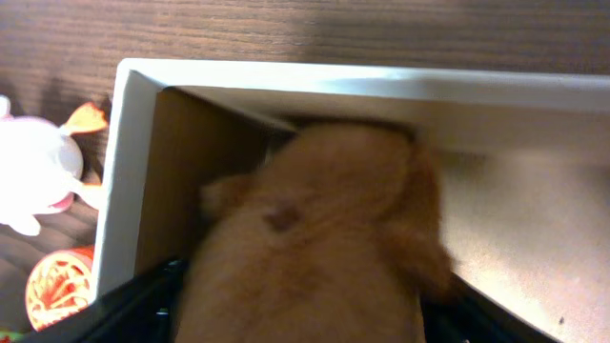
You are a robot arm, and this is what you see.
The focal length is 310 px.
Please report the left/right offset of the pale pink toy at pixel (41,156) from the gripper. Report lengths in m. 0.141 m to the left.
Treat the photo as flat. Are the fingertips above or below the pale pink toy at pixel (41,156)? In the photo, the fingertips are below the pale pink toy at pixel (41,156).
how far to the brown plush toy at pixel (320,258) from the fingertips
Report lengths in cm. About 2.8 cm from the brown plush toy at pixel (320,258).
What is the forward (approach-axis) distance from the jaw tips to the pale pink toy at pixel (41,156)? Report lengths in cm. I'd say 8.0 cm.
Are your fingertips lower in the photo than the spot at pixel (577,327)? No.
